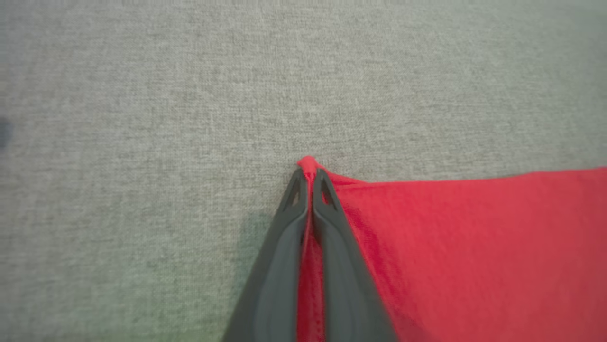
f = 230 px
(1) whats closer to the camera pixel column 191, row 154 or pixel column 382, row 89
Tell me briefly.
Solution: The closer one is pixel column 191, row 154.
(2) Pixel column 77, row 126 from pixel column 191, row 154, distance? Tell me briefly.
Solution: That's roughly 4.7 cm.
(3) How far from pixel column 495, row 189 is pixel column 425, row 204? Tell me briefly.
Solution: Somewhere around 3.7 cm.
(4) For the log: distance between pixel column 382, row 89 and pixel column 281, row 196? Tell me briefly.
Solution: Around 7.2 cm.
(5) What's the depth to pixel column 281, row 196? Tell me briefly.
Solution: The depth is 8.9 cm.
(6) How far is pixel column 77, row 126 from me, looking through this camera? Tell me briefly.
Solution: Depth: 8.8 cm.
